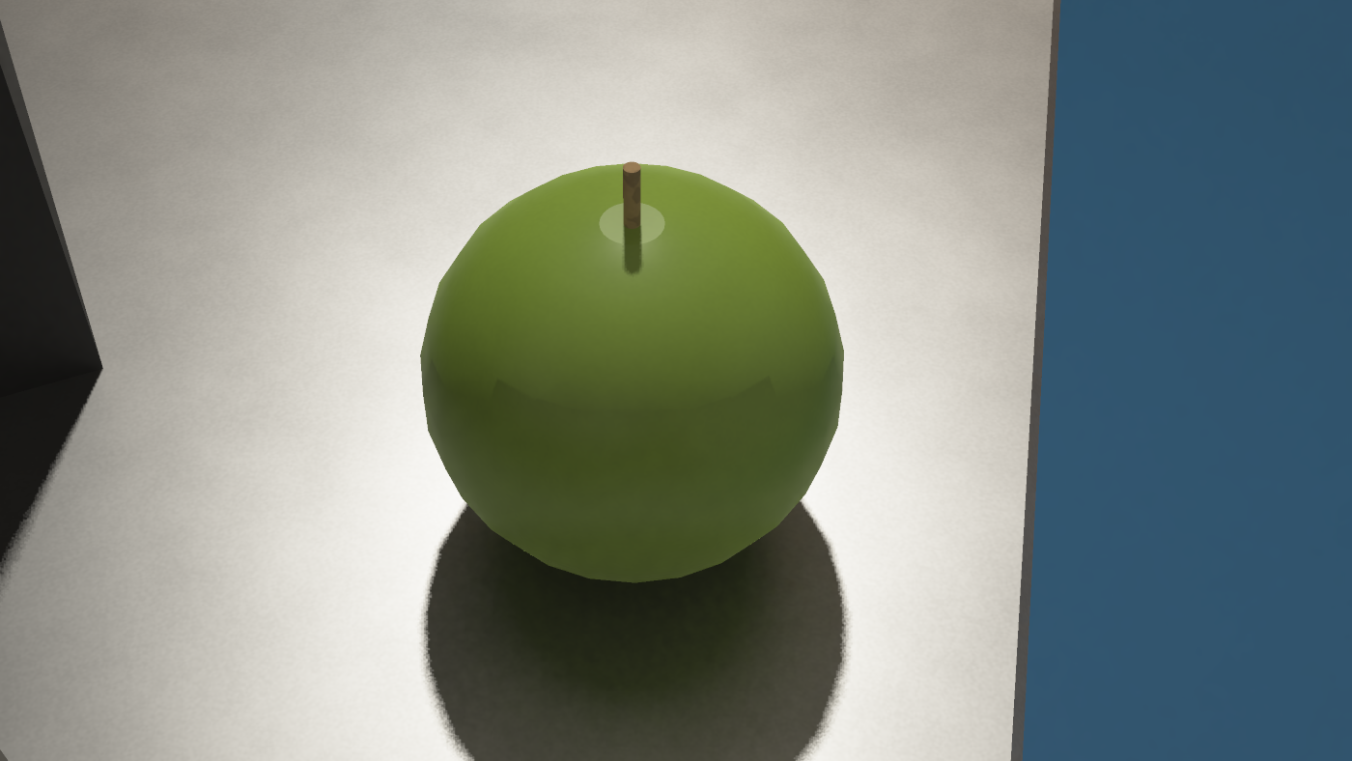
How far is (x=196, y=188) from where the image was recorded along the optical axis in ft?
1.09

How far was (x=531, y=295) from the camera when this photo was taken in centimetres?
22.9

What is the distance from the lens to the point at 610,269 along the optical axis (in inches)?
8.98

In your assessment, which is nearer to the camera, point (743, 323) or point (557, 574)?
point (743, 323)

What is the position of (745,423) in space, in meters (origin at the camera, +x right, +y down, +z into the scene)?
(0.010, 0.006, 0.228)

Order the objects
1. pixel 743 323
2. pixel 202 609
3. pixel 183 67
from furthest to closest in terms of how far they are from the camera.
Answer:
pixel 183 67, pixel 202 609, pixel 743 323

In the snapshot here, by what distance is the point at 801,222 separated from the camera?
0.33 m

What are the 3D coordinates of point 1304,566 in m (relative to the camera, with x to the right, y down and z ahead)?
(0.502, 0.148, 1.297)

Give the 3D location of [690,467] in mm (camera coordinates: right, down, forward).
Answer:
(2, 12, 227)

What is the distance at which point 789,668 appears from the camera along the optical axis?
0.25 metres

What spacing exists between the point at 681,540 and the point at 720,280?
3.8 cm

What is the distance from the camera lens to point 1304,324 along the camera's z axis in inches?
58.81

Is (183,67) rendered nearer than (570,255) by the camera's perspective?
No

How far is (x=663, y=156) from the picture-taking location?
0.34 meters

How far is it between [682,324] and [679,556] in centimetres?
3.6

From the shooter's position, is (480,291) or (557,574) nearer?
(480,291)

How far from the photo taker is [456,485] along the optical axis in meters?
0.25

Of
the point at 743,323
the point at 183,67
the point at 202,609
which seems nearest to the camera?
the point at 743,323

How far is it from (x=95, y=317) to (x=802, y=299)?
14.5 centimetres

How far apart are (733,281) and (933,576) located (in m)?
0.07

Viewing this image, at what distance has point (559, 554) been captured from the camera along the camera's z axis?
24.1 cm

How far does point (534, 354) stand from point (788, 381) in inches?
1.44
